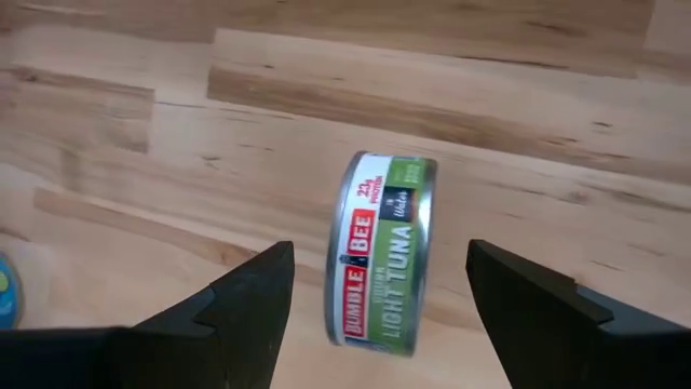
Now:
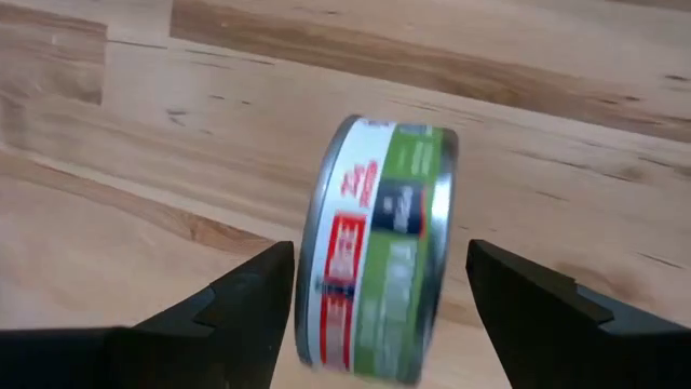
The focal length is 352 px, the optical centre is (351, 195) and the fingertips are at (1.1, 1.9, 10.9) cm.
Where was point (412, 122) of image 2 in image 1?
[405, 156]
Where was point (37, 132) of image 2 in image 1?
[91, 177]
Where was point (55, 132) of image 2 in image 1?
[106, 177]
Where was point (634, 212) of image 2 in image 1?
[583, 227]
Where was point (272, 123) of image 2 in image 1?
[291, 166]
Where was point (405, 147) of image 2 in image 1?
[400, 168]
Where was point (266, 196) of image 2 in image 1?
[286, 225]
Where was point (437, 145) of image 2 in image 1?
[422, 168]
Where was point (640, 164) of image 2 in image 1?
[584, 190]
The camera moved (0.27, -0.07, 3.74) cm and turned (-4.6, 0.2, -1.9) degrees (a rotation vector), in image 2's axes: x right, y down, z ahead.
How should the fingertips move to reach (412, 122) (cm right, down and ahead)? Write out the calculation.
Match in image 1: (405, 156)
Lens distortion: small
With the camera's turn undone = (405, 156) rotated by (4.6, -0.2, 1.9) degrees = (406, 129)
Parallax in y = 129 - 122 = 7 px, too small to triangulate
Depth by eye: about 15.3 cm
Right of the camera = (x - centre x) * depth / focal length = (412 - 351) * 15.3 / 352 = 2.7 cm
Down from the camera = (y - centre y) * depth / focal length = (122 - 195) * 15.3 / 352 = -3.2 cm
Offset = (right, down, depth) - fingertips = (2.7, -3.2, 15.3) - (1.1, 1.9, 10.9) = (1.6, -5.1, 4.4) cm
Between the fingers? no
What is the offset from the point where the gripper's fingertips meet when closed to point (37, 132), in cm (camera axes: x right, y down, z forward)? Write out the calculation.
Match in image 1: (91, 177)
Lens distortion: small
With the camera's turn undone = (91, 177) rotated by (4.6, -0.2, 1.9) degrees = (88, 140)
Parallax in x = 88 - 37 = 51 px
Pixels from centre = 88 - 351 = -263 px
Depth = (focal length * move right - pixels from centre * move ahead) / parallax = (352 * 0.27 - (-263) * 3.74) / 51 = (95.04 - (-983.62)) / 51 = 1078.66 / 51 = 21.2 cm
Right of the camera: about -19.2 cm
Down from the camera: about -3.8 cm
Offset = (right, down, depth) - fingertips = (-19.2, -3.8, 21.2) - (1.1, 1.9, 10.9) = (-20.3, -5.7, 10.3) cm
Between the fingers? no
